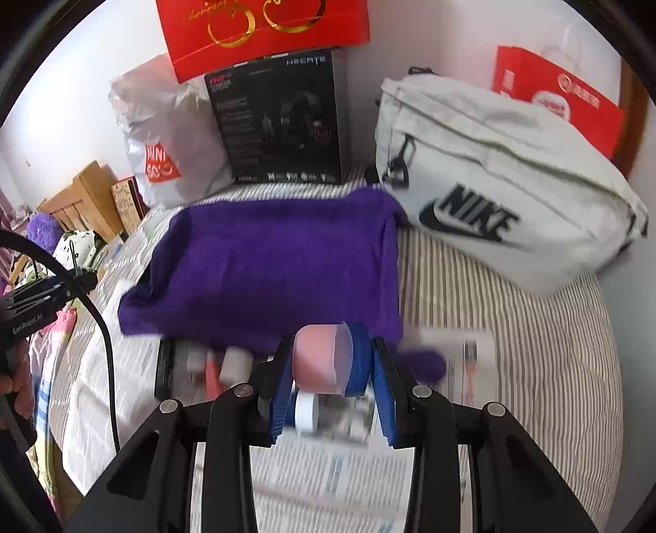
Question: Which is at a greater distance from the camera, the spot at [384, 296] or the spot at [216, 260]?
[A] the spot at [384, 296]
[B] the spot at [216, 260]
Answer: B

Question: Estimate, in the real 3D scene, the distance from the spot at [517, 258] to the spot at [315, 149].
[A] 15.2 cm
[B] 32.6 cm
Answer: B

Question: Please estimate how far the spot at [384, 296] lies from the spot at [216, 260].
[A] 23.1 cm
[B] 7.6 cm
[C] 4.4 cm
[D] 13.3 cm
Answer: A

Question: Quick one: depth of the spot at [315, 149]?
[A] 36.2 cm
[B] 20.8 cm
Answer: A

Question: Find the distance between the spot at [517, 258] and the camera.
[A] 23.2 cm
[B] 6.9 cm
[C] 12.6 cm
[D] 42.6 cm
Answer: A

